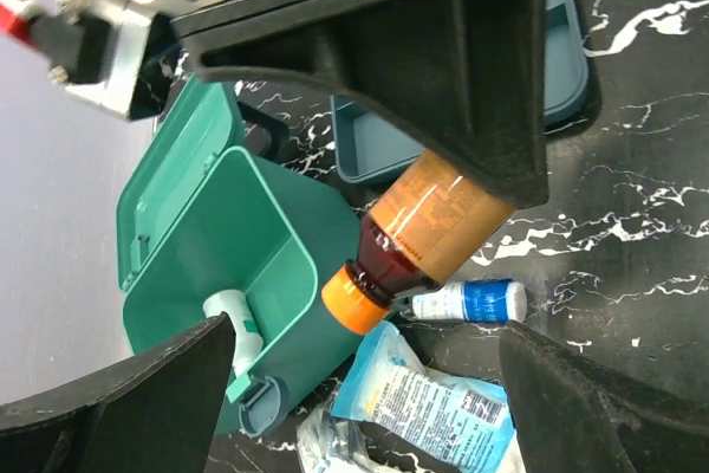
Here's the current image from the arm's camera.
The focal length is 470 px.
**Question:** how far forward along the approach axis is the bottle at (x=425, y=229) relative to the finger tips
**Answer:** 42 millimeters

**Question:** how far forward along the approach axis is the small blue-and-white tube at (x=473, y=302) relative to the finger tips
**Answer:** 118 millimeters

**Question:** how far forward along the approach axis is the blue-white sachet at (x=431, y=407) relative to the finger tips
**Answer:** 64 millimeters

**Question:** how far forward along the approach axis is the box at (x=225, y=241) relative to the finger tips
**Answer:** 225 millimeters

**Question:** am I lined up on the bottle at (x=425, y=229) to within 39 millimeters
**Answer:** yes

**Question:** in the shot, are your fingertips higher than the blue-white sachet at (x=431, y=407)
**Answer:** yes

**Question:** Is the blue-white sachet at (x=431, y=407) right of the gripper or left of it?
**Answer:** right

